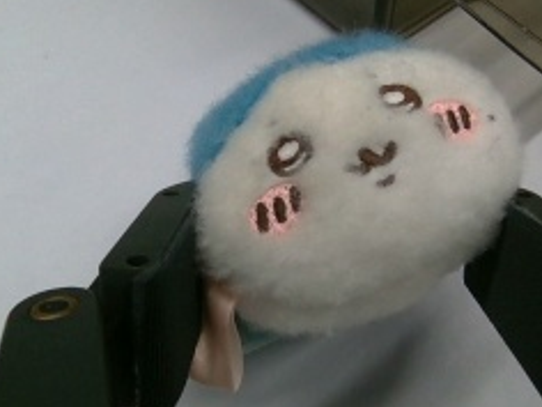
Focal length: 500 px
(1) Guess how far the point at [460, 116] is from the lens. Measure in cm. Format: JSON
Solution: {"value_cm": 8.4}
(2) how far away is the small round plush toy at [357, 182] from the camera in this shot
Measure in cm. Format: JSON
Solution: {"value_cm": 8.2}
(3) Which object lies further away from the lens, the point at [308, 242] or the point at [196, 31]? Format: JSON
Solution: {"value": "point at [196, 31]"}
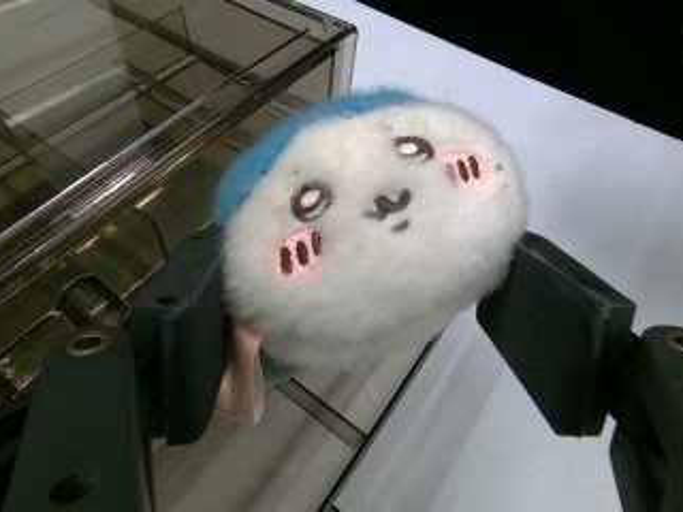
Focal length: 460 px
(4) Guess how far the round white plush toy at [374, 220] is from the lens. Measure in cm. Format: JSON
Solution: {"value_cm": 8.4}
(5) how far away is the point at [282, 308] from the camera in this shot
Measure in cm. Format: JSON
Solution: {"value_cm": 8.4}
